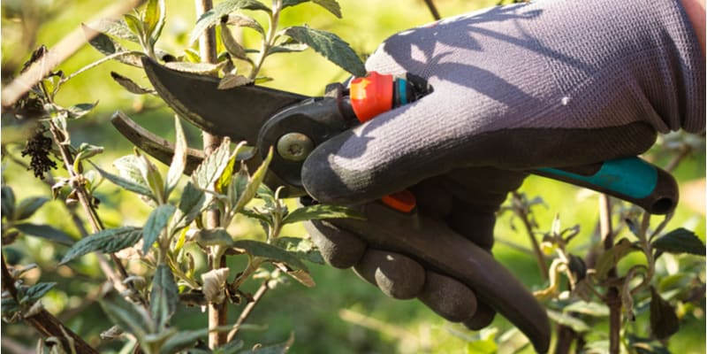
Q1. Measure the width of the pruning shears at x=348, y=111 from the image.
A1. approximately 5.0 cm

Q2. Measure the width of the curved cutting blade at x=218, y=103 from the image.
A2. approximately 2.1 cm

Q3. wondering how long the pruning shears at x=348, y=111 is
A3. approximately 20.9 cm

